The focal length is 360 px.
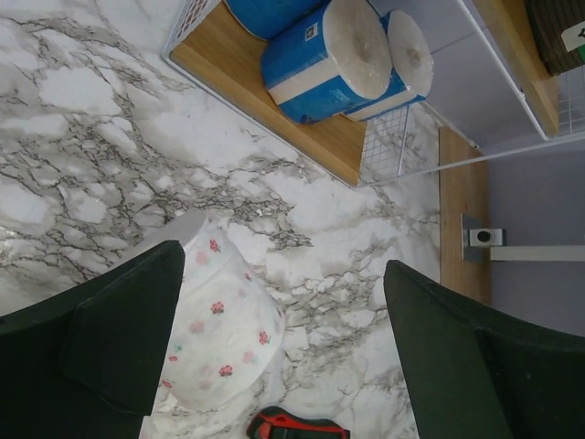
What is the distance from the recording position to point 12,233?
10.07 inches

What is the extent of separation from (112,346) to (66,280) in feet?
0.739

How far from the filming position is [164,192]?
33.5 cm

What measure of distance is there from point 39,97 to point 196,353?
0.229 m

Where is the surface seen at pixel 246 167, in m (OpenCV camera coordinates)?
(-0.054, -0.063, 0.402)

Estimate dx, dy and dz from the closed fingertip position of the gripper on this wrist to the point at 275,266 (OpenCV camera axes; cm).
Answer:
(-1.6, 3.1, 26.8)

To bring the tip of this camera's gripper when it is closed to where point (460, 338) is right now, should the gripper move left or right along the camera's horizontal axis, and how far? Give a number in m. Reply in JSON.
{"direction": "right", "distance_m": 0.044}

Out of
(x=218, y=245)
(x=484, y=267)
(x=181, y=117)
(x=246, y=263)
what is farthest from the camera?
(x=484, y=267)

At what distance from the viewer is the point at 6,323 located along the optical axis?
7.6cm

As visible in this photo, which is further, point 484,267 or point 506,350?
point 484,267

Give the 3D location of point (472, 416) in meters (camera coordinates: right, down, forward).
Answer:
(0.038, 0.041, 0.076)

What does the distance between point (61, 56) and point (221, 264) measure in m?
0.216

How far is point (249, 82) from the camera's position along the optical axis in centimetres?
39.8

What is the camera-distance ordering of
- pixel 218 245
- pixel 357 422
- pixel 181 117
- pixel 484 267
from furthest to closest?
pixel 484 267 → pixel 357 422 → pixel 181 117 → pixel 218 245

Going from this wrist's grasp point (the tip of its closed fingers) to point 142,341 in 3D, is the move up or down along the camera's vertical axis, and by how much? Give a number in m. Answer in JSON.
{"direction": "down", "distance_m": 0.018}

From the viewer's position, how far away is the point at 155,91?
337mm

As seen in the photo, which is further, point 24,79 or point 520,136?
point 520,136

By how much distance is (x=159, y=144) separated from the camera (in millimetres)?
336

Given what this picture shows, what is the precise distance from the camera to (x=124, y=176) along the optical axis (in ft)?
1.024

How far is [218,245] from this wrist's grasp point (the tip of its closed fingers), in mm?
120

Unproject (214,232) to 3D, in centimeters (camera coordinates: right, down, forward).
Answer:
(-5.9, 0.7, 26.1)

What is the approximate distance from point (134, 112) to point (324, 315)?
0.319 metres

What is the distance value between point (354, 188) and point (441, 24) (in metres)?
0.276

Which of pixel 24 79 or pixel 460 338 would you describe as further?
pixel 24 79

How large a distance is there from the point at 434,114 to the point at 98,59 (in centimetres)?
63.8

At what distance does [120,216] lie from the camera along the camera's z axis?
306 millimetres

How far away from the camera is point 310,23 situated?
0.353m
